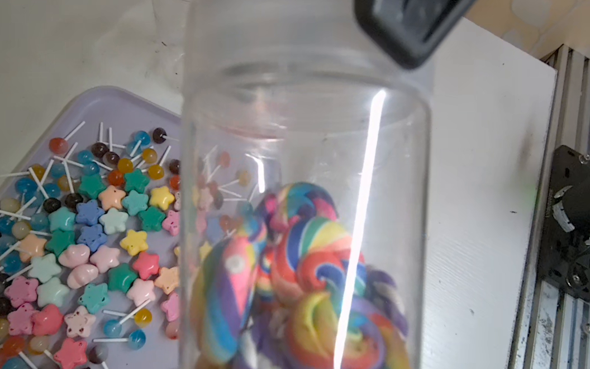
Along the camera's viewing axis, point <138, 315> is 12 in out.
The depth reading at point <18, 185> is 14 in.
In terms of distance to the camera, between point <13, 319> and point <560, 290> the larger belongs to point <560, 290>.
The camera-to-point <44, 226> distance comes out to 13 in.
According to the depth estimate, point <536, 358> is 15 in from the camera.
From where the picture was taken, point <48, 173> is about 14 in away.
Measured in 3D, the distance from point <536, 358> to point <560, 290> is 3 in.
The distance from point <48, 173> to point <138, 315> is 6 in.
